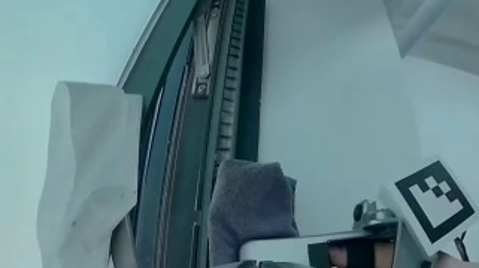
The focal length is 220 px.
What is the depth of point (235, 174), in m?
0.187
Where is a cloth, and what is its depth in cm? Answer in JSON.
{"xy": [252, 198], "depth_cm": 18.7}
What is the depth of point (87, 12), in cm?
16.8
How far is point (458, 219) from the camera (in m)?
0.127
